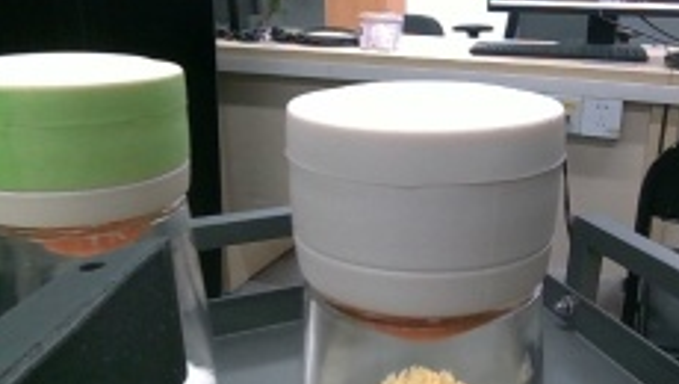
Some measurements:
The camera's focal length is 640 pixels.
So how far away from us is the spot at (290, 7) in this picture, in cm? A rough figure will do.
Approximately 427 cm.
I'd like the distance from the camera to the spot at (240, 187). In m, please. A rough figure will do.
Looks like 1.97 m.
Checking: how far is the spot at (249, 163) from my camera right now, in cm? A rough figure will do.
It's roughly 193 cm from the lens.
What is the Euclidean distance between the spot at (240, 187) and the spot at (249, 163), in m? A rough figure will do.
0.09 m
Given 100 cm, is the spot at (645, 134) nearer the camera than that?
No.
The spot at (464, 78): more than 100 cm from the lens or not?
Yes.
